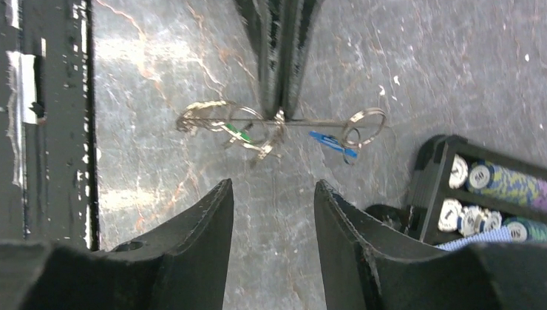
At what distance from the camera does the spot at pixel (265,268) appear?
37.9 cm
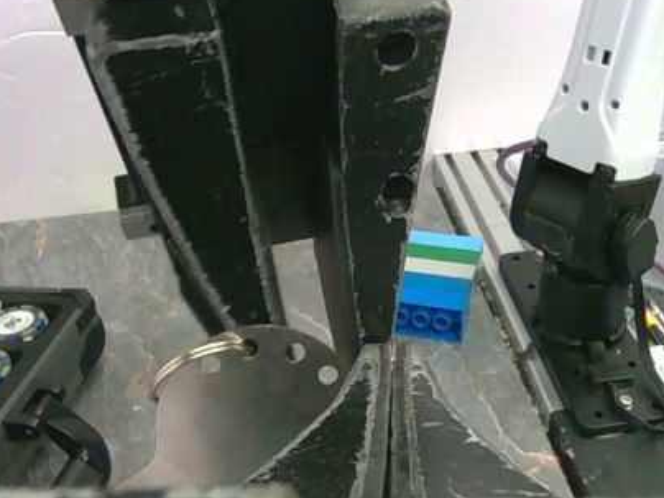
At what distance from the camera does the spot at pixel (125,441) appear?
47.1 cm
